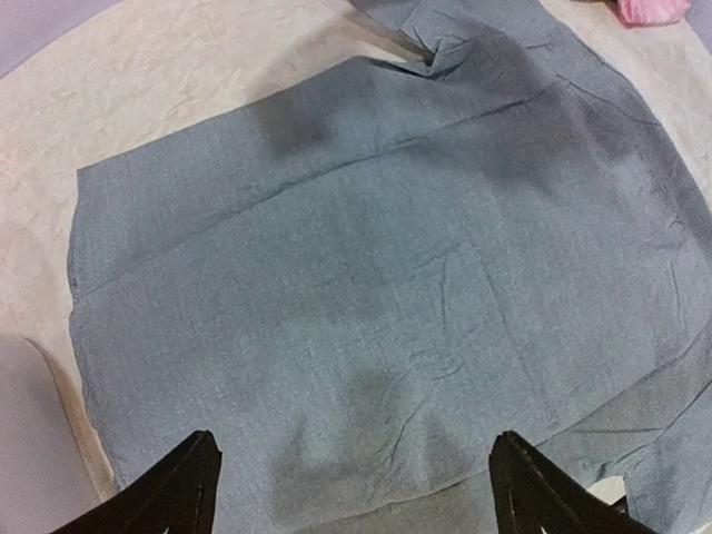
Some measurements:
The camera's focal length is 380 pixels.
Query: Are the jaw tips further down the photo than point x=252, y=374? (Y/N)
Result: Y
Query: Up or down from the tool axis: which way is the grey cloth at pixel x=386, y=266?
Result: down
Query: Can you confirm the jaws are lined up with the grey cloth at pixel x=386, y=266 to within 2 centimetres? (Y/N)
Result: N
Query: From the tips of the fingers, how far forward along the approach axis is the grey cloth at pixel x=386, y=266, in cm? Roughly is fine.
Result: 18 centimetres
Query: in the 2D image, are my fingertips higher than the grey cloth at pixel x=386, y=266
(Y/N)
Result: N
